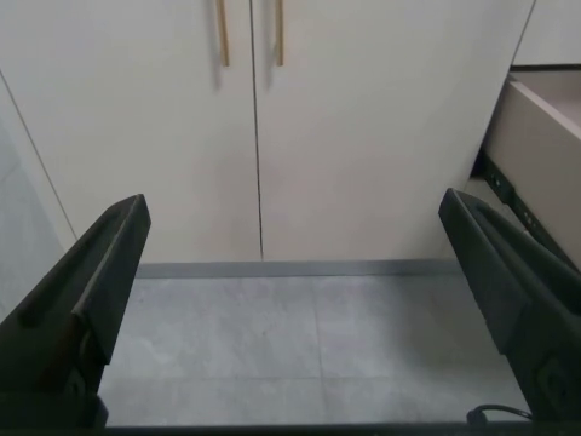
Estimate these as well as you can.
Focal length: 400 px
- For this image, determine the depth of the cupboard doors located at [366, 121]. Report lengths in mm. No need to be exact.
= 693
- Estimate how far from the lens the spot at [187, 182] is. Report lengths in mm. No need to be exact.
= 756
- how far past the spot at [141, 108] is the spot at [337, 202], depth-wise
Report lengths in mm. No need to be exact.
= 161
